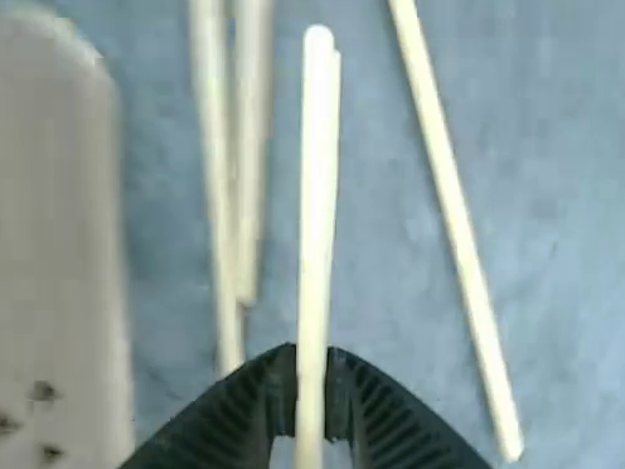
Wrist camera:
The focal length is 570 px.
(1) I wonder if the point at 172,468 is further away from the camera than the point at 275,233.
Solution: No.
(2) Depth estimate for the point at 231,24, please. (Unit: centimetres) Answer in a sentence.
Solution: It's about 15.5 centimetres away.
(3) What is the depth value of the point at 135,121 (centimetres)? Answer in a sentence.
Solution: The point at 135,121 sits about 16.4 centimetres away.
